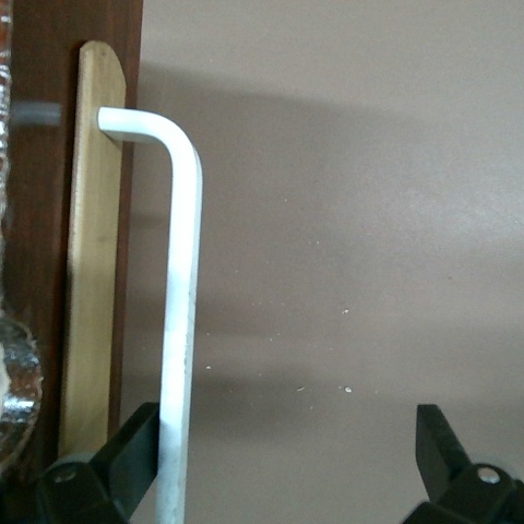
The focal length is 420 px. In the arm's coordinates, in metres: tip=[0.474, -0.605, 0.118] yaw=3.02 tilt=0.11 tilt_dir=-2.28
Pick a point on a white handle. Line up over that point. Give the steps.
White handle: at (124, 124)
Going straight down, the gripper lands at: (293, 359)
Error right in the image ≈ -0.051 m
Error up in the image ≈ 0.108 m
Image right, in the arm's axes = (cos(yaw), sin(yaw)) = (cos(3.02), sin(3.02)) = (-0.993, 0.121)
Image up, in the arm's axes = (-sin(yaw), cos(yaw)) = (-0.121, -0.993)
Move = error right × image right + error up × image up = -0.051 × (-0.993, 0.121) + 0.108 × (-0.121, -0.993) = (0.038, -0.113) m
New position = tip + move = (0.474, -0.605) + (0.038, -0.113) = (0.512, -0.718) m
Distance to move = √(0.038² + (-0.113)²) = 0.119 m
Lined up before the move (within 0.02 m)? 0.119 ≥ 0.02, so no
